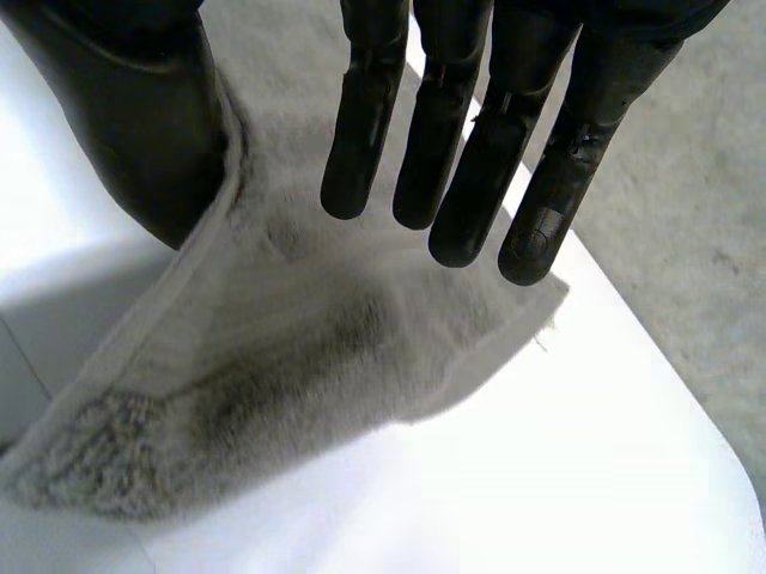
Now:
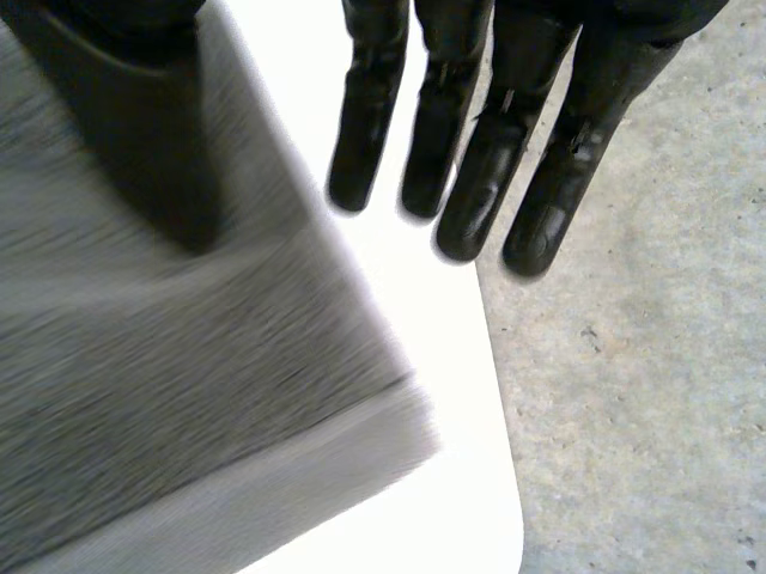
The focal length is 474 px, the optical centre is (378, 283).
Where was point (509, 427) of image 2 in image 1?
[681, 374]
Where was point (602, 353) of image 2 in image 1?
[742, 271]
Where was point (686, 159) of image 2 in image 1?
[744, 68]
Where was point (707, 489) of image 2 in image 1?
out of view
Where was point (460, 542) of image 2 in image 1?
[696, 492]
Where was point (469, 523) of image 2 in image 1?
[694, 472]
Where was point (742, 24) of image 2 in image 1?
out of view
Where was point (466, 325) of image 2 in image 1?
[602, 299]
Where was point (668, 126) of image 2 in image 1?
[711, 48]
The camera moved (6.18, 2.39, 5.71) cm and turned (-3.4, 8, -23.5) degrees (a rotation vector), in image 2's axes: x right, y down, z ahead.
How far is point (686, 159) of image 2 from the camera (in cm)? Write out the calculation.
Match in image 1: (744, 68)
Lens distortion: small
Corrected for the turn = (744, 68) rotated by (3.4, -8, 23.5) degrees = (709, 197)
Parallax in y = 197 - 159 = 38 px
Pixels from centre = 197 - 283 = -86 px
Depth = (focal length * move down - pixels from centre * move ahead) / parallax = (474 * 2.39 - (-86) * 5.71) / 38 = (1132.86 - (-491.06)) / 38 = 1623.92 / 38 = 42.7 cm
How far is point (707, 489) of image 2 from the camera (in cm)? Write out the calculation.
Match in image 1: out of view, so can't triangulate
Depth ≈ 44.7 cm
